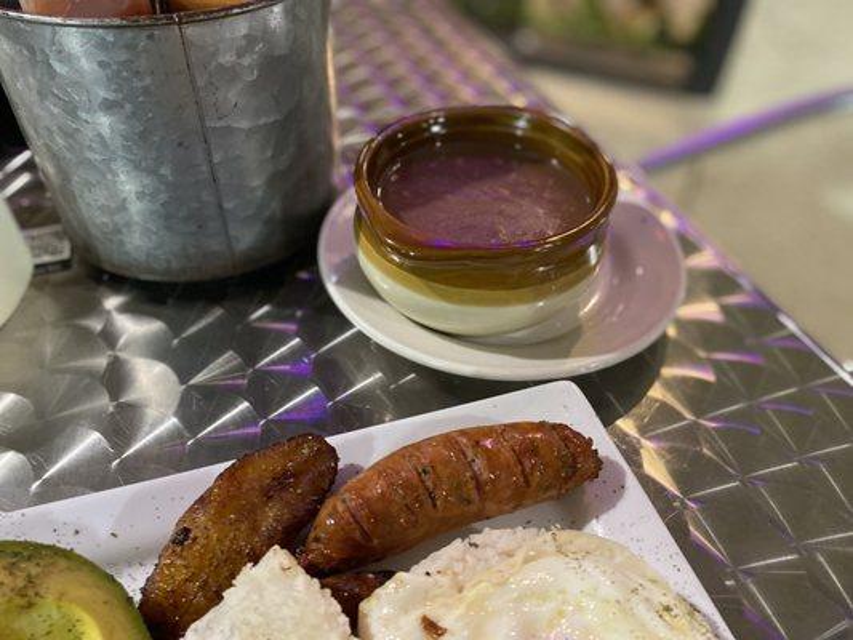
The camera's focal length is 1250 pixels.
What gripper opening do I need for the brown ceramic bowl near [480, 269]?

approx. 10.3 centimetres

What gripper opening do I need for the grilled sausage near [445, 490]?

approx. 3.3 centimetres

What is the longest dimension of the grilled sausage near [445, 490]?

approx. 10.7 centimetres

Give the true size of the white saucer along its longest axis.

approx. 14.5 centimetres

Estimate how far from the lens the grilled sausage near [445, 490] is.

approx. 44.9 centimetres

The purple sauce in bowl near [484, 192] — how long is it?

approx. 9.2 centimetres

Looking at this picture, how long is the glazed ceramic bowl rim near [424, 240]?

approx. 10.4 centimetres

